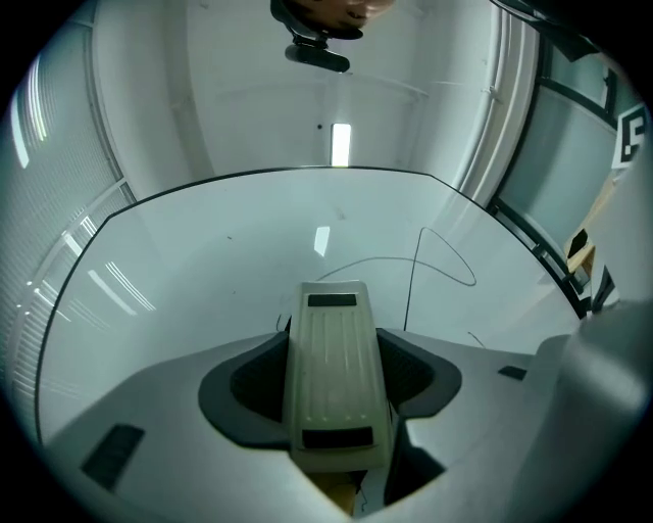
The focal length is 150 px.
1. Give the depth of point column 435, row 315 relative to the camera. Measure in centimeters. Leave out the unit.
13.3
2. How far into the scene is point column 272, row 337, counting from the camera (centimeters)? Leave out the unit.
9.4
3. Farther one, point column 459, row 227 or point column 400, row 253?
point column 459, row 227
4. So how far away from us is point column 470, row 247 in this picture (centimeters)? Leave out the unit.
23.0
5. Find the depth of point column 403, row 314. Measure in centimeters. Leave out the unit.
13.2
